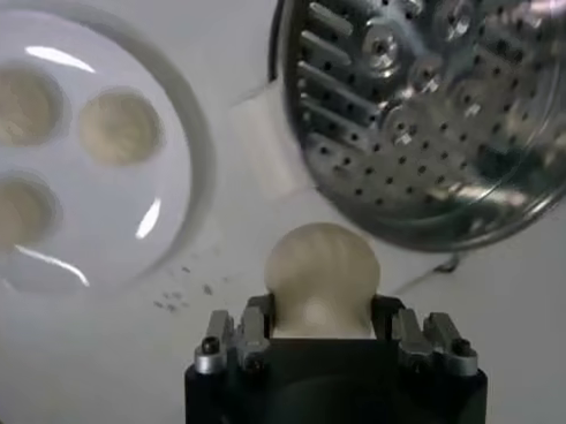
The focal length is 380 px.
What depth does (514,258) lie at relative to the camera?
56.5cm

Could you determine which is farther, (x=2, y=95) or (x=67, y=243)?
(x=67, y=243)

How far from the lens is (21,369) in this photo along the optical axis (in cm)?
57.6

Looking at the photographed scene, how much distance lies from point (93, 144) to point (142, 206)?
9.5 cm

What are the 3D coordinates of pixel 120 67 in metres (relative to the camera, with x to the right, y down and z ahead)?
(-0.185, -0.166, 0.443)

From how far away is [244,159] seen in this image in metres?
0.50

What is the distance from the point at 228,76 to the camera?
1.524 ft

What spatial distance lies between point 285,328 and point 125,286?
40.6 centimetres

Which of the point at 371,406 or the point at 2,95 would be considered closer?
the point at 371,406

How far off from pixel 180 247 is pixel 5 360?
1.018 ft

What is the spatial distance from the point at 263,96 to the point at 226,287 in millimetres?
280

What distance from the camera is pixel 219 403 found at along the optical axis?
0.13 meters

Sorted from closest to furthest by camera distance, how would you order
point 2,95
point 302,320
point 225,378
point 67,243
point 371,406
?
point 371,406 < point 225,378 < point 302,320 < point 2,95 < point 67,243

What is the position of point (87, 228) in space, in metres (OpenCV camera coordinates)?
(-0.257, 0.022, 0.511)

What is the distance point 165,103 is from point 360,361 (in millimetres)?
402

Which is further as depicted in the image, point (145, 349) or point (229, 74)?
point (145, 349)

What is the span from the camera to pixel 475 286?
57.4 centimetres

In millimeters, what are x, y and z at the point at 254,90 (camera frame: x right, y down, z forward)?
(-35, -151, 473)

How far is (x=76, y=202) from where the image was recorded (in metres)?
0.50

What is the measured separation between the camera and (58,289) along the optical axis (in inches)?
21.20

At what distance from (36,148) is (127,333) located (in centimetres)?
28.7

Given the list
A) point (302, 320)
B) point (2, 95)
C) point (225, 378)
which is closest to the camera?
point (225, 378)

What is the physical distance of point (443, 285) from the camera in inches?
22.83
